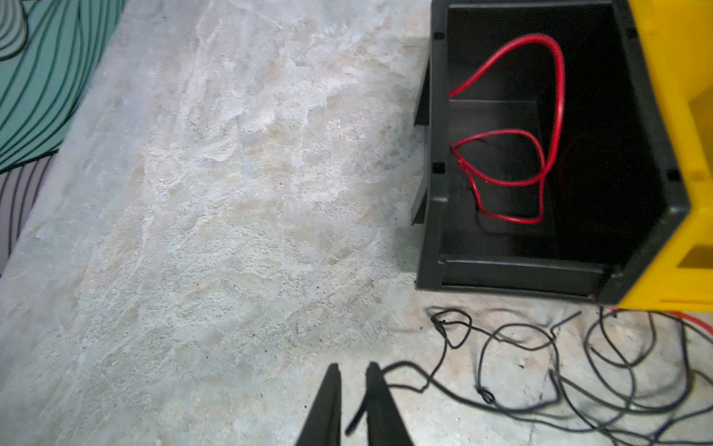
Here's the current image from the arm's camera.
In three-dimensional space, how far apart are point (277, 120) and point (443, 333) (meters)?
~0.234 meters
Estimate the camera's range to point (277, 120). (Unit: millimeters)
~252 millimeters
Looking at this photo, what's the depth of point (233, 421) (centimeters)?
~17.9 centimeters
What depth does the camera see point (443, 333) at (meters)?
~0.183 meters
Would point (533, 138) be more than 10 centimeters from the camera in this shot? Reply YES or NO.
YES
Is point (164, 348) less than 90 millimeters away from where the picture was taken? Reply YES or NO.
NO
